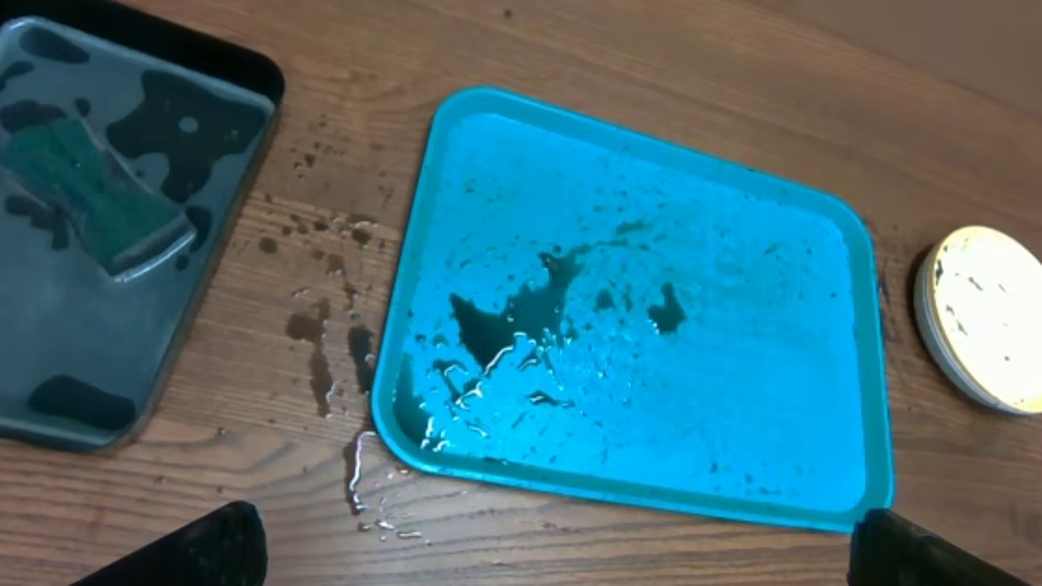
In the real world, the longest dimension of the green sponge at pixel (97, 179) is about 11.4 cm.
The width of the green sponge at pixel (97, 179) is 4.7 cm.
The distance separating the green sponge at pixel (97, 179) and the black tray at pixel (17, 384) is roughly 13.0 cm.
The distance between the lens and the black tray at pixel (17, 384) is 33.0 cm.
